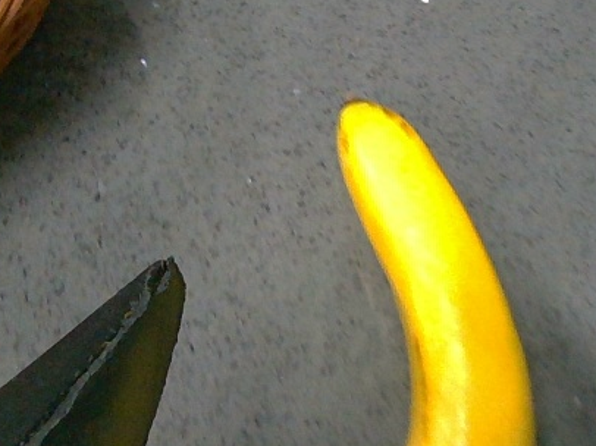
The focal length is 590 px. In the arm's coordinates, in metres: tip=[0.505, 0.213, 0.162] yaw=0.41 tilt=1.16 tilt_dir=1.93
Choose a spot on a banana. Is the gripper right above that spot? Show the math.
Banana: at (473, 426)
Where the gripper would land: (332, 418)
Gap right in the image ≈ 0.039 m
Gap up in the image ≈ -0.007 m
Image right, in the arm's axes = (cos(yaw), sin(yaw)) = (cos(0.41), sin(0.41)) = (0.917, 0.399)
Image up, in the arm's axes = (-sin(yaw), cos(yaw)) = (-0.399, 0.917)
Move = gap right × image right + gap up × image up = 0.039 × (0.917, 0.399) + (-0.007) × (-0.399, 0.917) = (0.039, 0.009) m
New position = tip + move = (0.505, 0.213) + (0.039, 0.009) = (0.544, 0.222) m
Length of the move = √(0.039² + 0.009²) = 0.040 m
Lined up (within 0.02 m)? 0.040 ≥ 0.02, so no
